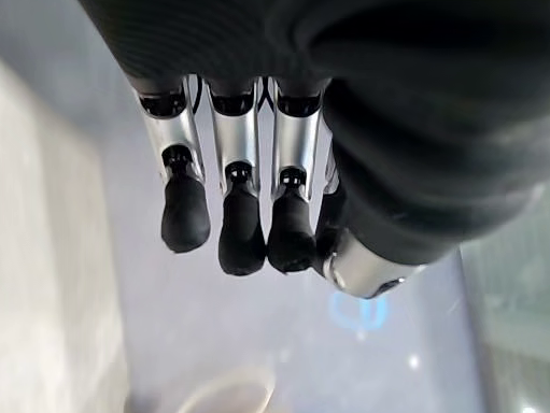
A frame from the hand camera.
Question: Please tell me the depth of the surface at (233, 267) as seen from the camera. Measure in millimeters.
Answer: 118

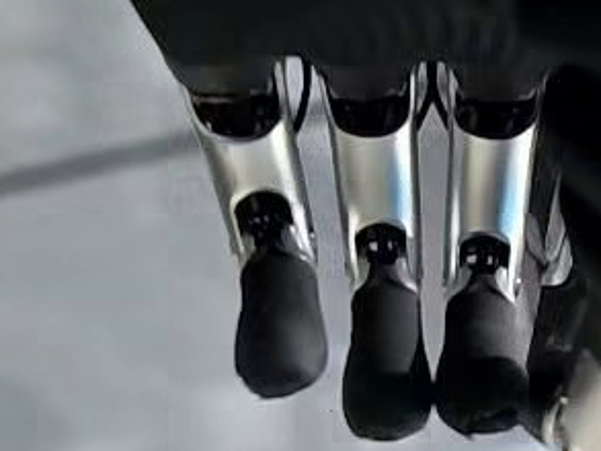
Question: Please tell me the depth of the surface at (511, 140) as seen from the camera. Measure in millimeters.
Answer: 117

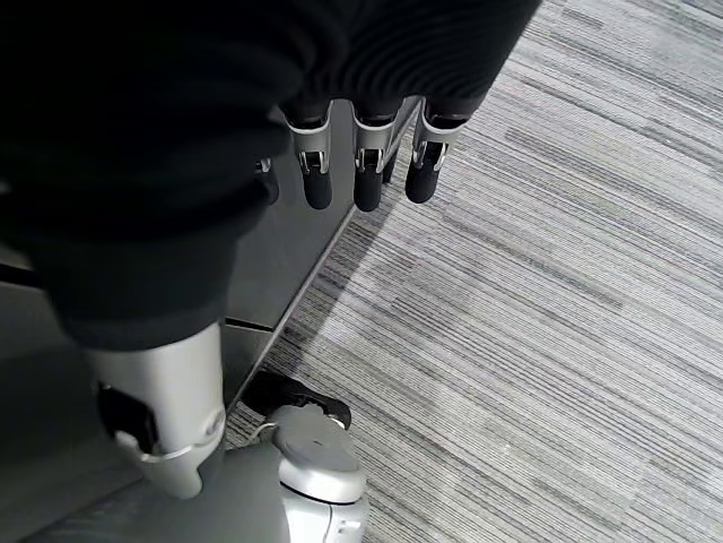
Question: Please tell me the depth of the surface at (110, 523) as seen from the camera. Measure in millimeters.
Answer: 95

